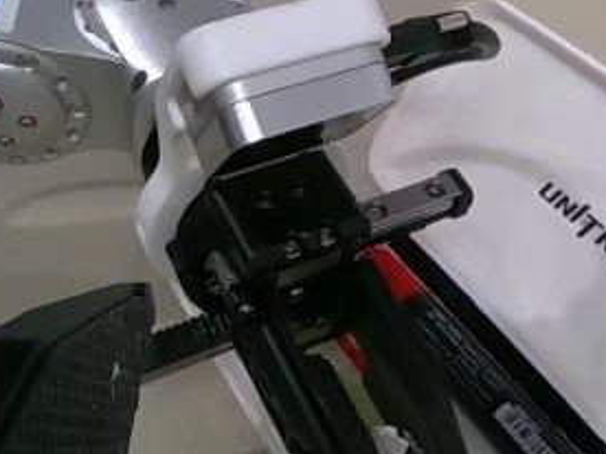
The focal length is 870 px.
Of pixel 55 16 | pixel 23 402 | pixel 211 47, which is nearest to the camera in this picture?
pixel 23 402

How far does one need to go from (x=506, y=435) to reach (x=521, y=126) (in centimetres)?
11.4

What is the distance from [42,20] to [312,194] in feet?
0.324

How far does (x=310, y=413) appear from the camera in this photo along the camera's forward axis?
0.644 ft

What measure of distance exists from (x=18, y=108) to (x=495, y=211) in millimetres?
158

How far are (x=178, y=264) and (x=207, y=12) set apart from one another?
81 millimetres

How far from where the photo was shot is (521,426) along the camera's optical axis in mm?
247

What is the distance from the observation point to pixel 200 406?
27.3 centimetres

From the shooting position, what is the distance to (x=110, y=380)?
9.0cm

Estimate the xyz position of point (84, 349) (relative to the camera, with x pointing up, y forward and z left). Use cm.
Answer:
(-1.1, 8.2, 2.0)

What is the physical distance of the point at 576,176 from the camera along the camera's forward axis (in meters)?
0.290

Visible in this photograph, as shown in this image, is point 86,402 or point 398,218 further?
point 398,218

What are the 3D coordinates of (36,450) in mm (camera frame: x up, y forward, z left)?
(-18, 71, 21)

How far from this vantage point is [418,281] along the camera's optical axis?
0.282 meters

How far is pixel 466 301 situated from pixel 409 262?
2.5cm

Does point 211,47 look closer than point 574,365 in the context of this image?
Yes

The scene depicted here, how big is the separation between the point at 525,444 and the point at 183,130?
0.130 m

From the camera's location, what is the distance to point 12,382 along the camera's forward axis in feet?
0.233

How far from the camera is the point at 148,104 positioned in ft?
0.830

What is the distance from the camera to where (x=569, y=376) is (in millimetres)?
269

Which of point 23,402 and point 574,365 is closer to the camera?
point 23,402

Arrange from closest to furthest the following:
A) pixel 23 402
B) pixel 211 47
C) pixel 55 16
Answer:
pixel 23 402, pixel 211 47, pixel 55 16

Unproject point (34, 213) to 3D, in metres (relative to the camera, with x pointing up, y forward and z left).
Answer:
(0.005, 0.346, 0.104)
